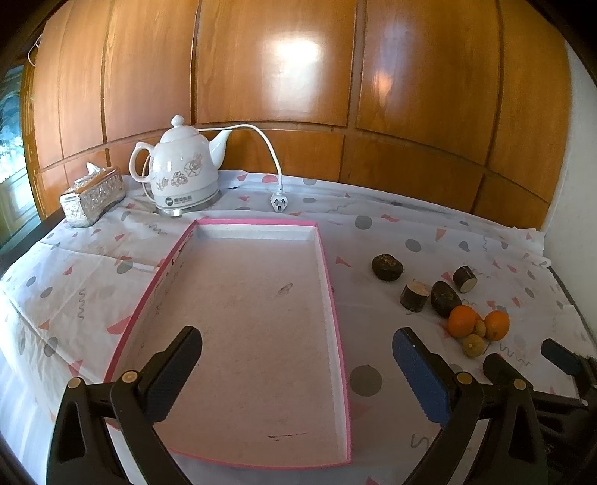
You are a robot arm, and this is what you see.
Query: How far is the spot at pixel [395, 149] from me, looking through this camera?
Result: about 0.449 m
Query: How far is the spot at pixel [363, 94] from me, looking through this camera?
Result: about 0.386 m
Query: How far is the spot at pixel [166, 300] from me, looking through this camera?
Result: about 0.228 m
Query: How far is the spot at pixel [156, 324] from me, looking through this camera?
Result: about 0.201 m
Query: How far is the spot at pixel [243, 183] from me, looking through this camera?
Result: about 0.499 m
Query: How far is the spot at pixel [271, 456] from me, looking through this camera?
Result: about 0.117 m
